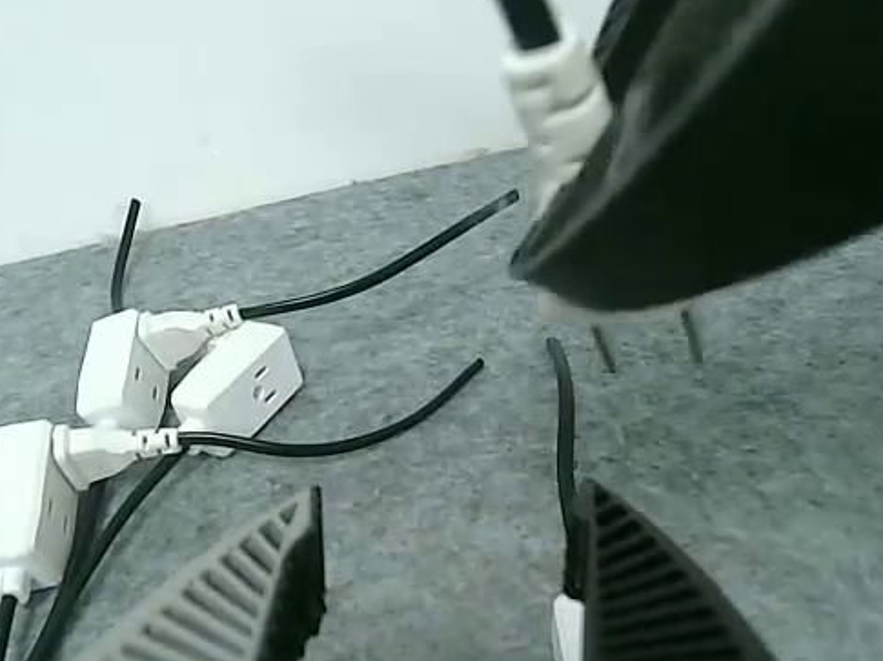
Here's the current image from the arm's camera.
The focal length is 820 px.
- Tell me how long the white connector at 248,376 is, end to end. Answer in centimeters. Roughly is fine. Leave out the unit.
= 5
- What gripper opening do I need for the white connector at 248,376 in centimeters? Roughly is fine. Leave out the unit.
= 3
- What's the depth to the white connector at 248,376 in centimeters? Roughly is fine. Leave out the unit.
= 30
